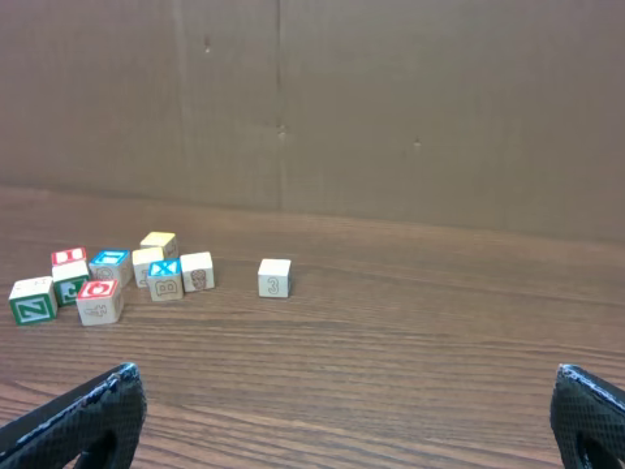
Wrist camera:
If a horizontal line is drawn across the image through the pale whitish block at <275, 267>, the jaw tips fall below it.
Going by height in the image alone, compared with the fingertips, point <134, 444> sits lower.
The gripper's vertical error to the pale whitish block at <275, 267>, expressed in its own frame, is 14 centimetres down.
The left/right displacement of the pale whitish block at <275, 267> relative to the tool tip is 7 centimetres to the left.
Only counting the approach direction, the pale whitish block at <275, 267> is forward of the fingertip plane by 31 centimetres.
